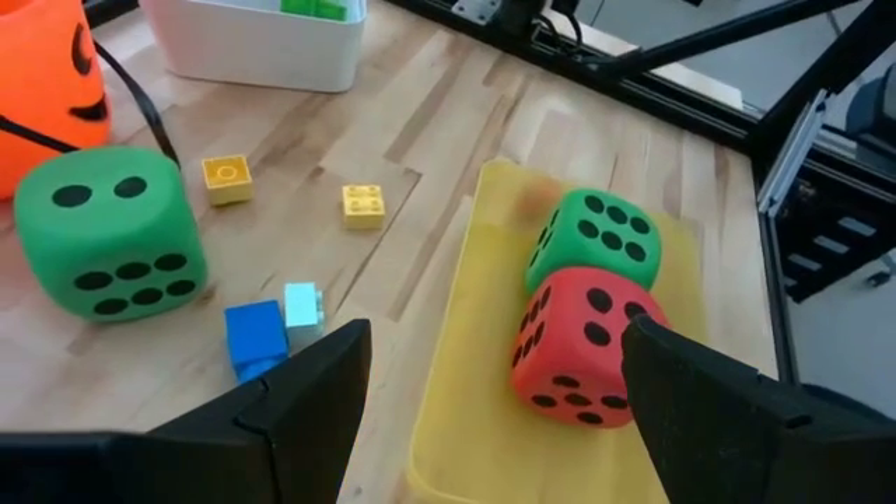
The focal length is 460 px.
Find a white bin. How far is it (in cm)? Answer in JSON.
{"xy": [231, 41], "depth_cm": 40.9}
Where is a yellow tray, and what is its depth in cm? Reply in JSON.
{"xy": [496, 455], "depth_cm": 29.9}
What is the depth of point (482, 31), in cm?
60.3
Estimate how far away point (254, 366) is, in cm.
26.9
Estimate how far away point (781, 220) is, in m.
0.641
